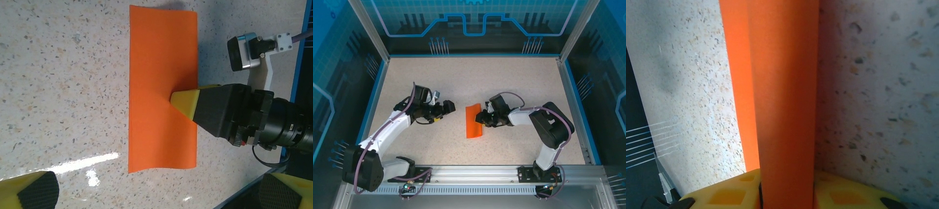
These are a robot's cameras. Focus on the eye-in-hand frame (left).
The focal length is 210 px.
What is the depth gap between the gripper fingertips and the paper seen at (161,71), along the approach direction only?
Around 0.173 metres forward.
